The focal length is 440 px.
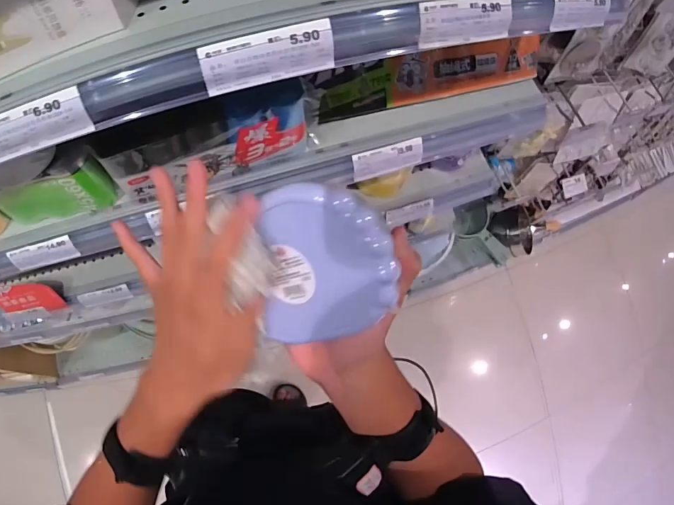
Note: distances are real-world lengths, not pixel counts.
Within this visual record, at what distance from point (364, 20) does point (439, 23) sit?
6.2 cm

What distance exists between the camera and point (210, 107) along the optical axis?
36.0cm

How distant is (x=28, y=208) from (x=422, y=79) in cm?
49.1

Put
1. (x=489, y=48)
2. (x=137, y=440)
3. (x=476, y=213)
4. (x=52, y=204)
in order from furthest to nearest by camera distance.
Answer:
(x=476, y=213) → (x=489, y=48) → (x=52, y=204) → (x=137, y=440)

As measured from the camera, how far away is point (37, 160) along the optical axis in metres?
0.324

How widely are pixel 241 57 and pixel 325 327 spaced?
0.582 ft

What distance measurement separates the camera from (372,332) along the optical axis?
280mm

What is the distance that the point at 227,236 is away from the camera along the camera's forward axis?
240 millimetres

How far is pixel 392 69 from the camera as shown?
1.530 feet

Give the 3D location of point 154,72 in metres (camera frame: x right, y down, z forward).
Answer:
(-0.114, -0.116, 0.246)

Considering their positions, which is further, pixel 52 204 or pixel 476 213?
pixel 476 213

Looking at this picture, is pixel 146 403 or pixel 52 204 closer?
pixel 146 403

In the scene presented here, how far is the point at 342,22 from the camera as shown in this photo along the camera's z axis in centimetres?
26.5

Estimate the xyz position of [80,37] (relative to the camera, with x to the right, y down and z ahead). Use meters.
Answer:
(-0.167, -0.146, 0.231)

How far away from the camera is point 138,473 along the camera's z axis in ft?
0.906

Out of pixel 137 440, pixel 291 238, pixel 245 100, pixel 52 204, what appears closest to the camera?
pixel 291 238

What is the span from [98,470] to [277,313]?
212mm

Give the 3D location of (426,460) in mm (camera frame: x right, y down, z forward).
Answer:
(86, 179, 345)

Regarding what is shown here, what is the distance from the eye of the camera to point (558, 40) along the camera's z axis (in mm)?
556

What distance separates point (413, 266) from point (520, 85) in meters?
0.427

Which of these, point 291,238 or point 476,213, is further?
point 476,213

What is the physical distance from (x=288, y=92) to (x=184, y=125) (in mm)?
100

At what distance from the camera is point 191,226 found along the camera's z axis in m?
0.246
